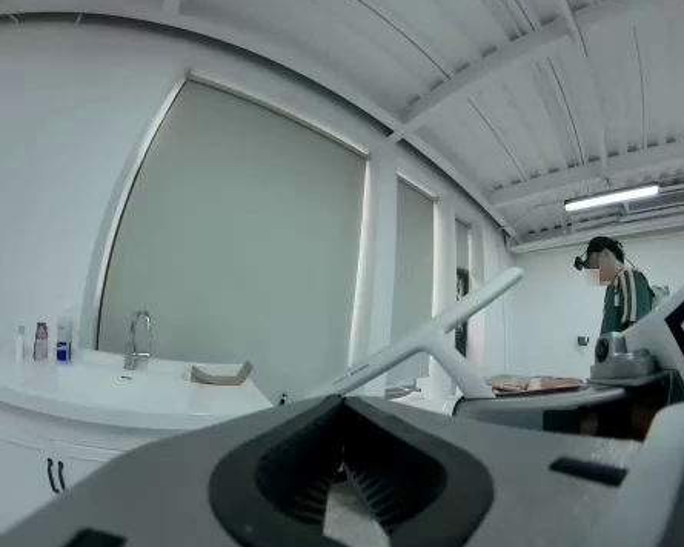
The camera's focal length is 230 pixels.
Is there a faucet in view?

Yes, on the left.

Estimate the camera's range to the spot at 378,337. A rough figure will do.

1.6 m.

How far off is the spot at 441,300 from whoever took this picture? A rough figure will do.

2.4 m.

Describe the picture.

A wide-angle view past a gripper shows a white room with a sink and bottles on a counter, covered windows, and a person in a dark cap and green top standing on the right.

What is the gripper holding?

It isn't clearly holding anything; only a pale patch shows between its dark jaws.

